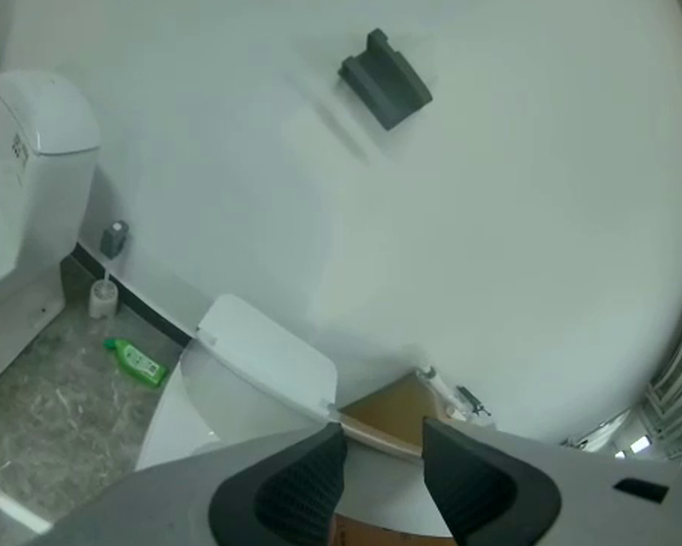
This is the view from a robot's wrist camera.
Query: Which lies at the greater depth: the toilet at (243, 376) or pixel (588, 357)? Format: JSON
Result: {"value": "pixel (588, 357)"}
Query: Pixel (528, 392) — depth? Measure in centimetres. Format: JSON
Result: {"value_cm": 95.8}
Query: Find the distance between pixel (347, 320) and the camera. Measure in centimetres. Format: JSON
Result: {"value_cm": 74.9}
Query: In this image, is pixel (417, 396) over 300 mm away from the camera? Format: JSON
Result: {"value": true}
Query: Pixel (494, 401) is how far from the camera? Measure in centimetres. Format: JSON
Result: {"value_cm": 98.9}
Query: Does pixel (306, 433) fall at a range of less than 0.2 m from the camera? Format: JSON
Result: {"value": true}
